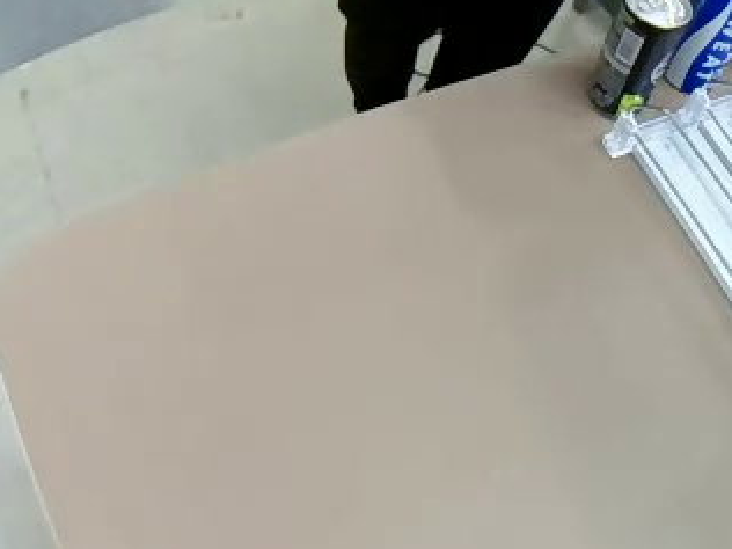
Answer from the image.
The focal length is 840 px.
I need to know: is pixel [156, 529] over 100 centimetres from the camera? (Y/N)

N.

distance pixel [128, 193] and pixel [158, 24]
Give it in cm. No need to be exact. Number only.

45

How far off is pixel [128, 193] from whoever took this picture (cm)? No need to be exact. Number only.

161

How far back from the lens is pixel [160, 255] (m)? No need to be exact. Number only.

0.59

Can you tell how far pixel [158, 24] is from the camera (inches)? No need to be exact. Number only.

71

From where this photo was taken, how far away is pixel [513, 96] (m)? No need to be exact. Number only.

0.66

